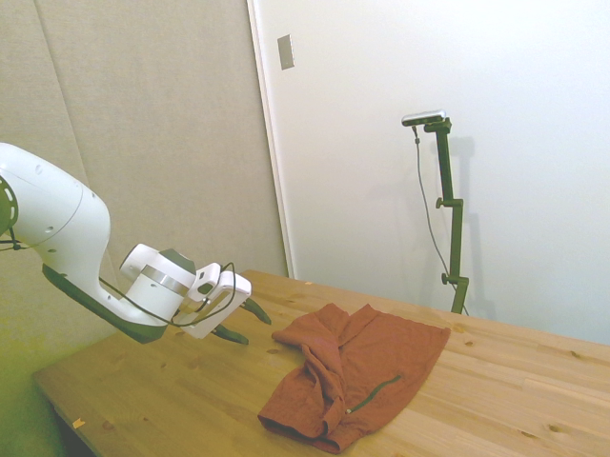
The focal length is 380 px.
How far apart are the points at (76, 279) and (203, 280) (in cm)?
28.1
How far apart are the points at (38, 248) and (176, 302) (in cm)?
25.3
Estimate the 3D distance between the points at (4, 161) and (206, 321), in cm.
53.2
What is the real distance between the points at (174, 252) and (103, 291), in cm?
15.0
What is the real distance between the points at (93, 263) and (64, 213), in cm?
9.7
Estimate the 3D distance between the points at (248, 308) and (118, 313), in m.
0.298
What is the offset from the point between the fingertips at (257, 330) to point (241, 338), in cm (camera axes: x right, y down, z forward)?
-4.0, 1.9, 0.2
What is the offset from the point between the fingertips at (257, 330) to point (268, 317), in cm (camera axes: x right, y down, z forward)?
2.7, -3.7, -1.7
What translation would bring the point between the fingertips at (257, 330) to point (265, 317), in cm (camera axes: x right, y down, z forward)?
2.2, -3.9, -2.8
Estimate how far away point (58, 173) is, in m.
0.501
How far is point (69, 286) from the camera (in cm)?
55.5
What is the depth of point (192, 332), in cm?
88.5
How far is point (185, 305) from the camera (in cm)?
80.5
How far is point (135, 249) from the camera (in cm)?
76.3
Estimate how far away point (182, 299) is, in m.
0.722
